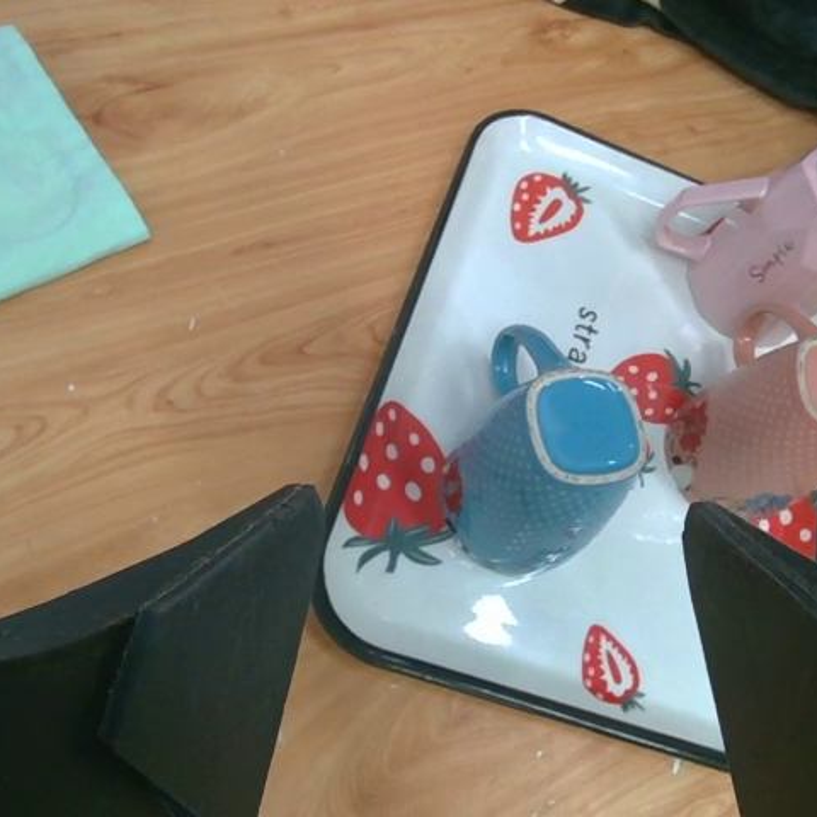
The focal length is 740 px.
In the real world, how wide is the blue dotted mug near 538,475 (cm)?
7.0 centimetres
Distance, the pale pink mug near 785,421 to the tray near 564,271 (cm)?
17.3 centimetres
